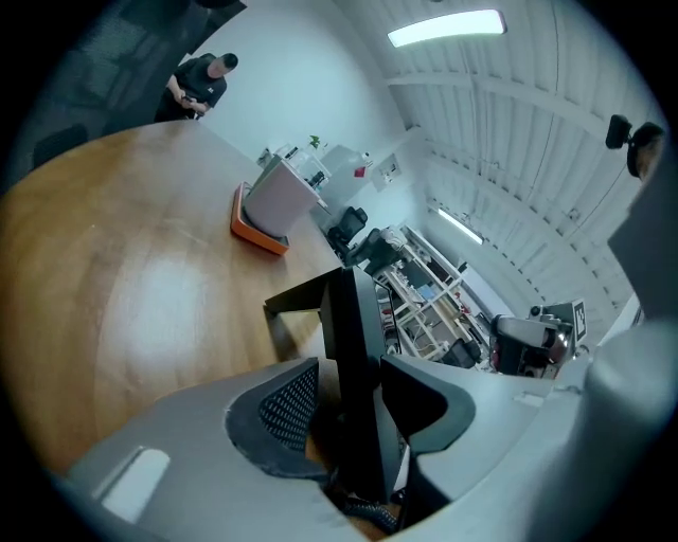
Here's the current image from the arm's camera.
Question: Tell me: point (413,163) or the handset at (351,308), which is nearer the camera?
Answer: The handset at (351,308).

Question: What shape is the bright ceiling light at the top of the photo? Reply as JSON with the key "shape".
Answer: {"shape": "long rectangle"}

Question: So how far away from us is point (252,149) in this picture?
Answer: 1.47 m.

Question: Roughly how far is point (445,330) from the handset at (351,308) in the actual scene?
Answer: 3.18 m.

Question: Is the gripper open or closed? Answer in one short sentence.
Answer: The gripper is closed around a black object.

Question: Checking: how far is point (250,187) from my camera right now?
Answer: 0.28 m.

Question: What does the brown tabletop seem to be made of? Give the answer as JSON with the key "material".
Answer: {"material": "wood"}

